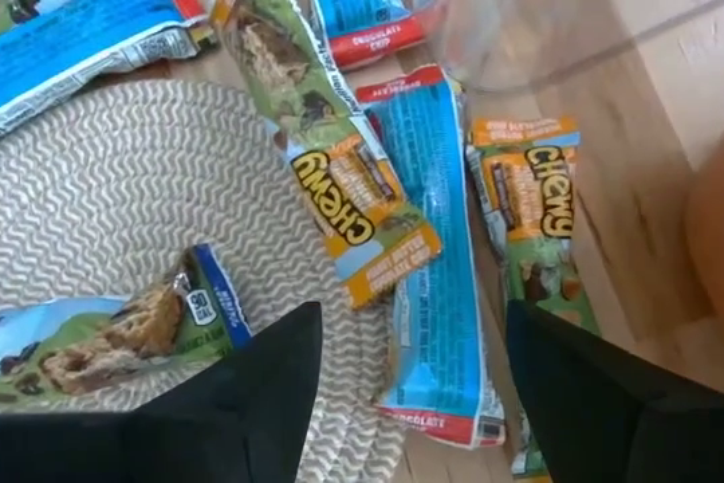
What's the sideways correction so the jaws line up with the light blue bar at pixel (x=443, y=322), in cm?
1.1 cm right

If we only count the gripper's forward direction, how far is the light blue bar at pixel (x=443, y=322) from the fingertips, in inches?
1.1 in

